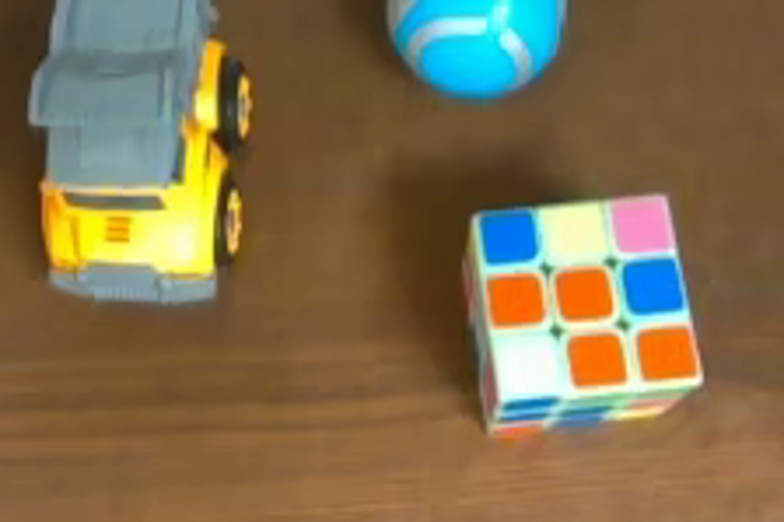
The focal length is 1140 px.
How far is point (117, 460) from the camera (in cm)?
38.1
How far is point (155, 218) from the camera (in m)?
0.36
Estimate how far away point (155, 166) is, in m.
0.34
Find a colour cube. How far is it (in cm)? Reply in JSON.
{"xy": [579, 303], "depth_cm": 32.1}
